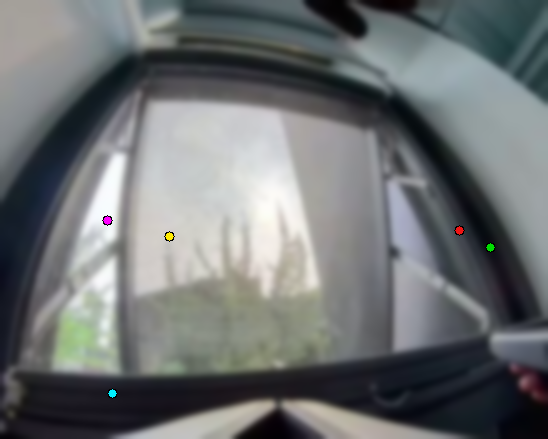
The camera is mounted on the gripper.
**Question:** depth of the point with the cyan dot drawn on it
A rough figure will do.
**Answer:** 12 centimetres

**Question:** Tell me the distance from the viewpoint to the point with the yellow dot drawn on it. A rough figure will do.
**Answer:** 51 centimetres

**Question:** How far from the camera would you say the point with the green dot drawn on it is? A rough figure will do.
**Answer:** 34 centimetres

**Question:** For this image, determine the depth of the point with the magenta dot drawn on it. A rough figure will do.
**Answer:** 42 centimetres

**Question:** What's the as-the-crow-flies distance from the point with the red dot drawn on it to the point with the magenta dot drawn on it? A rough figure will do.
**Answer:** 70 centimetres

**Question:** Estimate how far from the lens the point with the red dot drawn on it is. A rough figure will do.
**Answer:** 39 centimetres

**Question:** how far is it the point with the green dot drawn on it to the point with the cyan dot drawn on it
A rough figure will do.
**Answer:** 58 centimetres

